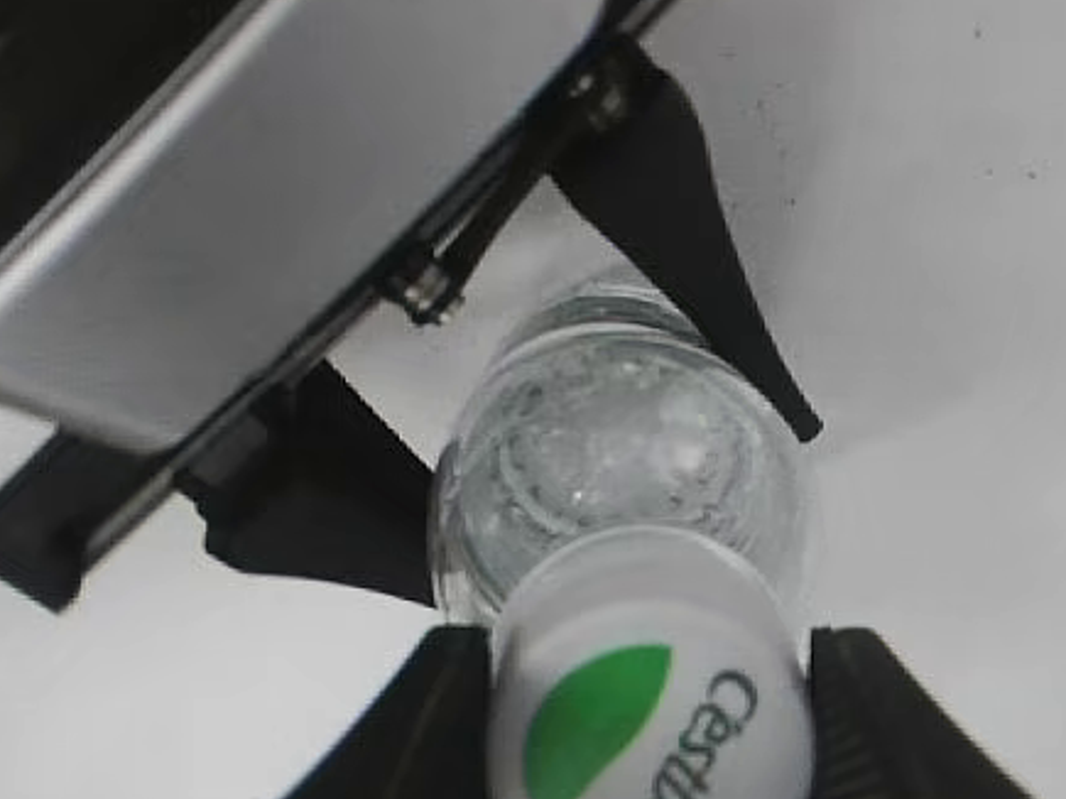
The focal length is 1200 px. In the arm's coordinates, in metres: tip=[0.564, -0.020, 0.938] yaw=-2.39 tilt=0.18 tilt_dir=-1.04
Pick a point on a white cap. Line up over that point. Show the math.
White cap: pixel (648, 753)
Where the gripper would land: (653, 719)
Error right in the picture: about 0.000 m
Error up in the picture: about 0.003 m
Picture right, in the arm's axes = (cos(yaw), sin(yaw)) = (cos(-2.39), sin(-2.39)) = (-0.731, -0.683)
Picture up, in the arm's axes = (-sin(yaw), cos(yaw)) = (0.683, -0.731)
Move = error right * picture right + error up * picture up = 0.000 * (-0.731, -0.683) + 0.003 * (0.683, -0.731) = (0.002, -0.002) m
New position = tip + move = (0.564, -0.020) + (0.002, -0.002) = (0.566, -0.022) m
Distance to move = sqrt(0.002^2 + (-0.002)^2) = 0.003 m
Lined up before moving (within 0.02 m)? 0.003 < 0.02, so yes
